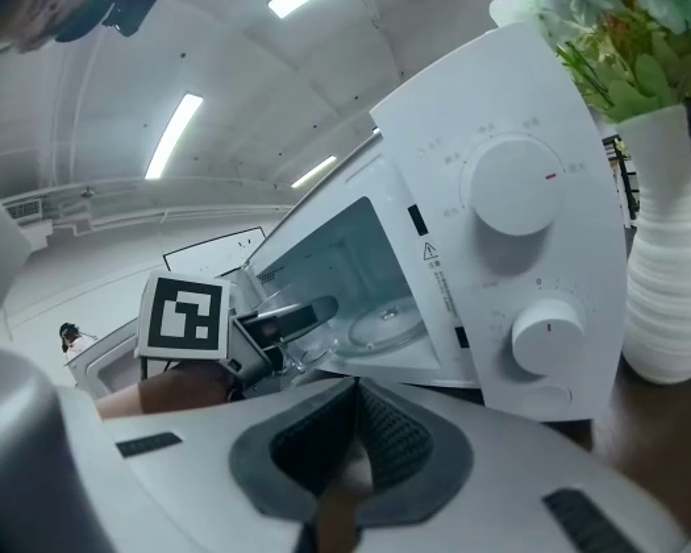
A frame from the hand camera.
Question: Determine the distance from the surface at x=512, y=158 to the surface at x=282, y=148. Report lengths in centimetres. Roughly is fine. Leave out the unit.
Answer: 527

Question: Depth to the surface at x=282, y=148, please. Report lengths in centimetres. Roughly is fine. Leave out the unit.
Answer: 413

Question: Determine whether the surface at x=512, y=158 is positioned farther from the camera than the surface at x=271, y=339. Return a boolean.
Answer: False

